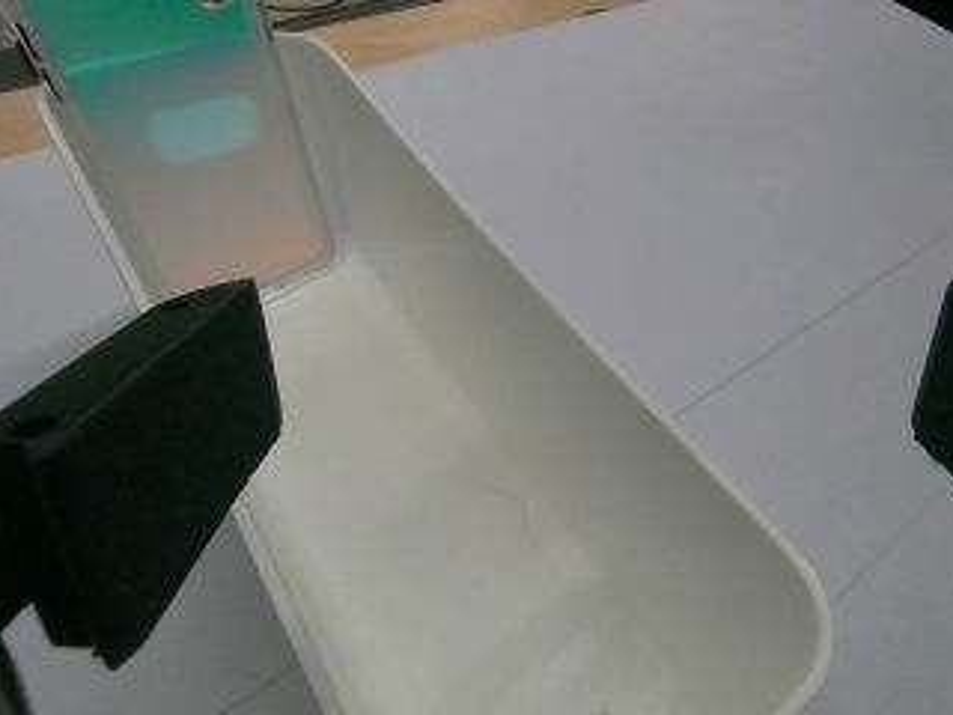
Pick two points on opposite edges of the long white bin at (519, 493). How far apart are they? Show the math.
Physical size ≈ 9.7 cm
Opposite edges: (280, 613), (582, 334)
Size in the image = √((582 - 280)² + (613 - 334)²) = 411 px
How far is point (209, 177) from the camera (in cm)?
26.3
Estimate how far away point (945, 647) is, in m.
0.231
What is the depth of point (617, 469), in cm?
18.8
